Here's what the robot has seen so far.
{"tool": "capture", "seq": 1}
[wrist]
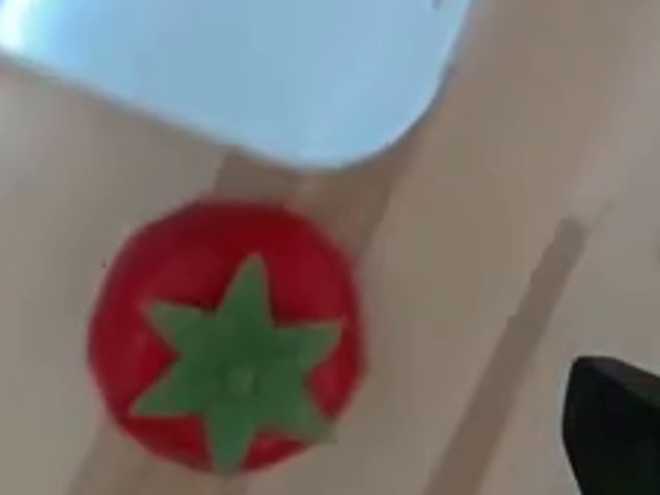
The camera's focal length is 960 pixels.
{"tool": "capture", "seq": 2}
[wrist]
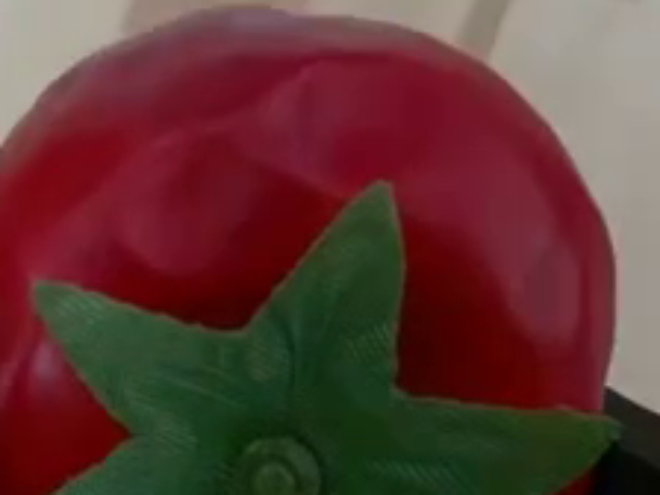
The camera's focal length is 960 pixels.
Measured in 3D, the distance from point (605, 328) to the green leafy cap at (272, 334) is 2.9 cm.
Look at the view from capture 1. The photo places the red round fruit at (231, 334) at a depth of 20.5 cm.
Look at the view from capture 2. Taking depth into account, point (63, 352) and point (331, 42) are 3.4 cm apart.
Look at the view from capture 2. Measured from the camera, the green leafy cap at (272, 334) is 7.3 cm away.
